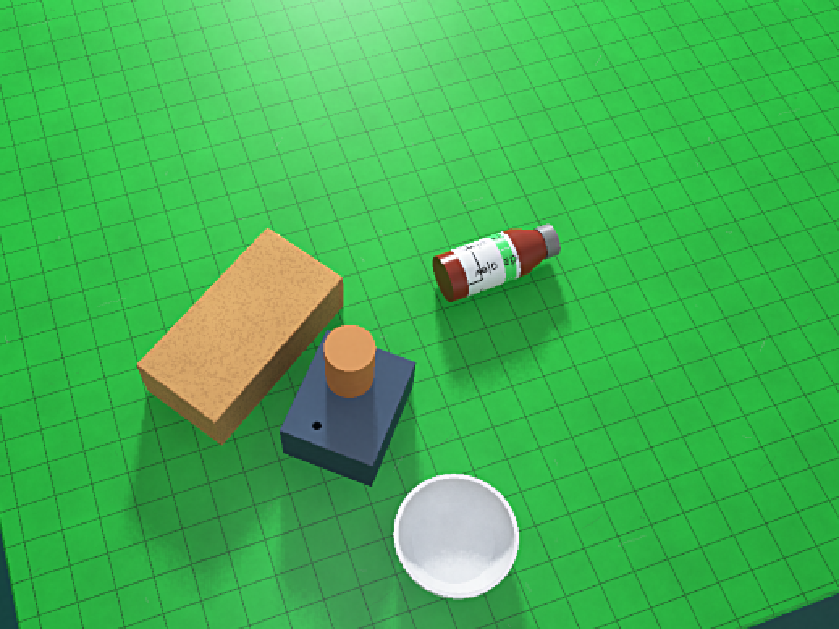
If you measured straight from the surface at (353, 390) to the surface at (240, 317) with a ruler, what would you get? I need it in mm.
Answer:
119
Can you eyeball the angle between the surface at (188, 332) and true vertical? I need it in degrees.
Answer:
90
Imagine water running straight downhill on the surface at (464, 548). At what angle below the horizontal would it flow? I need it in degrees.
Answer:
0
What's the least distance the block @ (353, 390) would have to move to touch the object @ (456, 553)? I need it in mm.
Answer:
32
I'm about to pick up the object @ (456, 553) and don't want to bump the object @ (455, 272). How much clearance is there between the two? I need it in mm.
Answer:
163
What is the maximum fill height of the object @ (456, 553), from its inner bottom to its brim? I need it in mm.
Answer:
25
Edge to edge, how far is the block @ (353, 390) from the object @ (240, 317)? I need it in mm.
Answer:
19
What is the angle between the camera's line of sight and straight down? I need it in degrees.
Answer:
28
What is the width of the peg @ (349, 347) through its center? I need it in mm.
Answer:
40
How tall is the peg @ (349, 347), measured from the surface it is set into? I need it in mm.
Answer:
51
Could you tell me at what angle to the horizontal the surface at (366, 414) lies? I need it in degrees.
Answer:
0
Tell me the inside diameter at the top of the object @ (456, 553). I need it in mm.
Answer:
91
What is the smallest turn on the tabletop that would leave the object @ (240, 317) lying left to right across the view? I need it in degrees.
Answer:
55
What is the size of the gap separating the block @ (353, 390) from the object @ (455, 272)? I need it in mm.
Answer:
83
